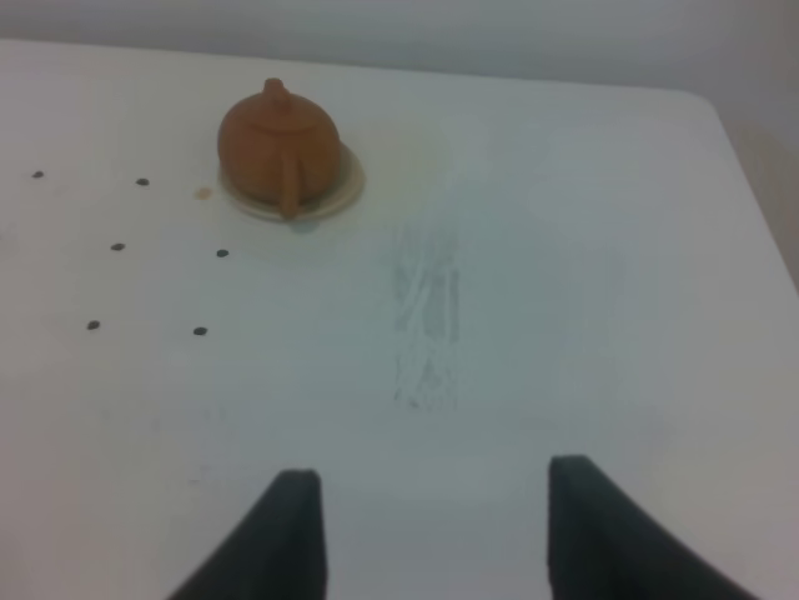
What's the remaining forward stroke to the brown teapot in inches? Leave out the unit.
17.0

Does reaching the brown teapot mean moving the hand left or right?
left

